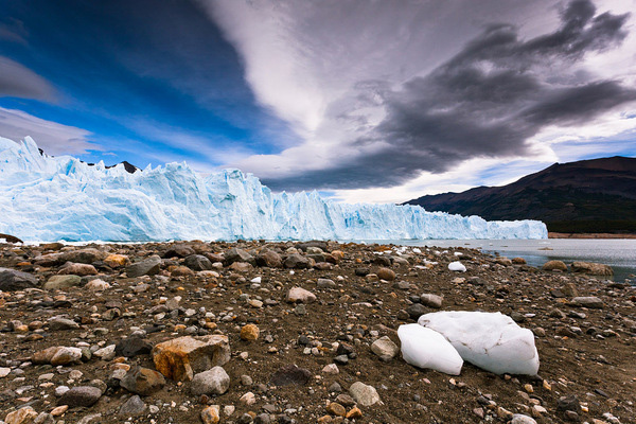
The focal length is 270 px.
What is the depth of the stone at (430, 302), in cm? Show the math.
Endpoints: (419, 297), (443, 303)
Real size ≈ 39.9 cm
Apparent size = √((443 - 419)² + (303 - 297)²) = 25 px
Depth = focal length · real size / apparent size = 270 · 39.9 / 25 = 430.9 cm
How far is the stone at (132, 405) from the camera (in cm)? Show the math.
Endpoints: (119, 408), (146, 408)
Real size ≈ 18.0 cm
Apparent size = 146 - 119 = 27 px
Depth = focal length · real size / apparent size = 270 · 18.0 / 27 = 180.0 cm
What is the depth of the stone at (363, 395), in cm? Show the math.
Endpoints: (349, 394), (378, 394)
Real size ≈ 23.5 cm
Apparent size = 378 - 349 = 29 px
Depth = focal length · real size / apparent size = 270 · 23.5 / 29 = 218.8 cm
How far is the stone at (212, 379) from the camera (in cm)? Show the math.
Endpoints: (190, 382), (230, 382)
Real size ≈ 30.5 cm
Apparent size = 230 - 190 = 40 px
Depth = focal length · real size / apparent size = 270 · 30.5 / 40 = 205.9 cm
